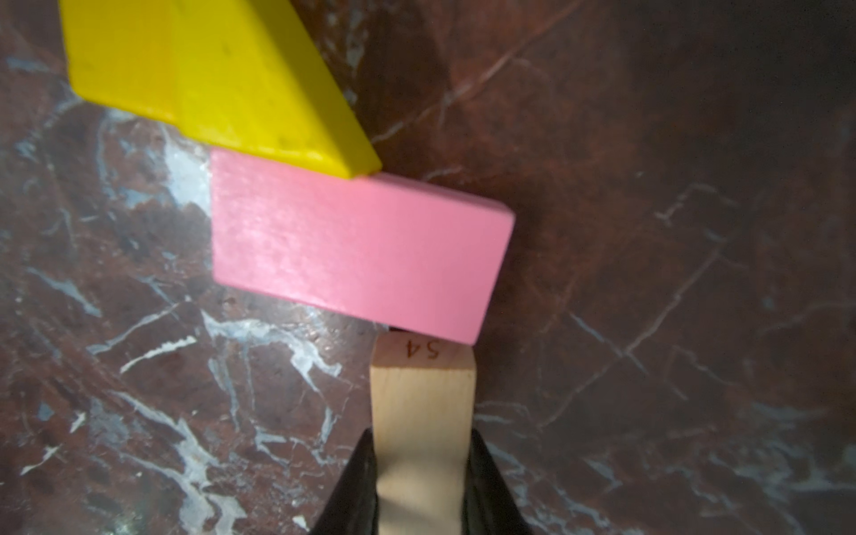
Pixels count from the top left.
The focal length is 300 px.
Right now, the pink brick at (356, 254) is 6.3 cm from the gripper tips.
